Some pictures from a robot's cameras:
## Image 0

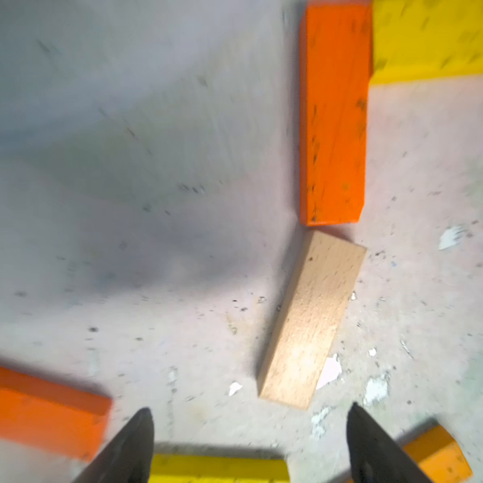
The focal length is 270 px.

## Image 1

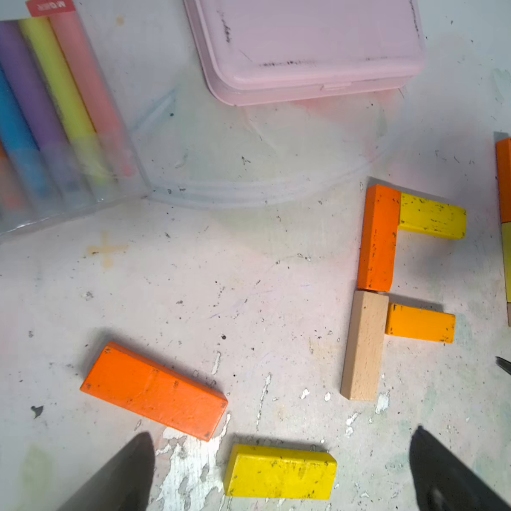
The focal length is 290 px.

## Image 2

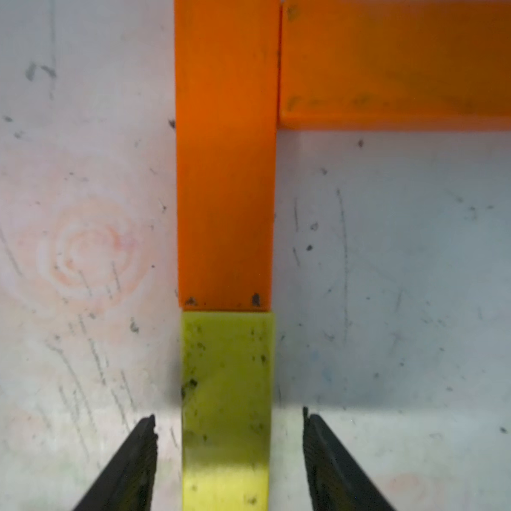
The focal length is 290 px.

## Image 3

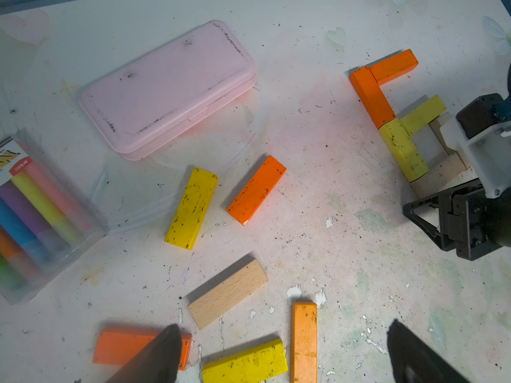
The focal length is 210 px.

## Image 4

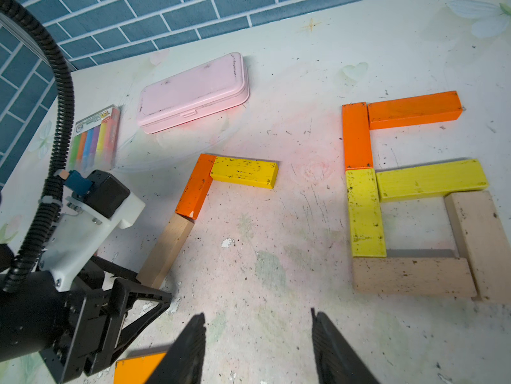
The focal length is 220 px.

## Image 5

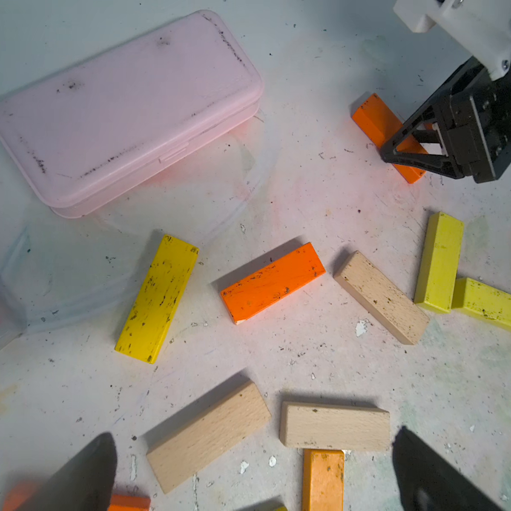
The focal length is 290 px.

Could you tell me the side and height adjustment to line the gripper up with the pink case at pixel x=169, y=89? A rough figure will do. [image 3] Left 0.14 metres, then up 0.09 metres.
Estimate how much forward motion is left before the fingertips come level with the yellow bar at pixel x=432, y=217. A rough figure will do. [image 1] 0.21 metres.
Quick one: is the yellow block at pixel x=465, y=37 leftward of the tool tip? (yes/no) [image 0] No.
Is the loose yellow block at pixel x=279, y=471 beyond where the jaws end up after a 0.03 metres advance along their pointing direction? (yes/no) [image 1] Yes.
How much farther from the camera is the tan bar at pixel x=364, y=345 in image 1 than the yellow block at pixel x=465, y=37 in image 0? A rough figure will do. 0.13 metres.
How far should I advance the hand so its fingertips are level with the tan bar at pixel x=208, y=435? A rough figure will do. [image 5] 0.07 metres.
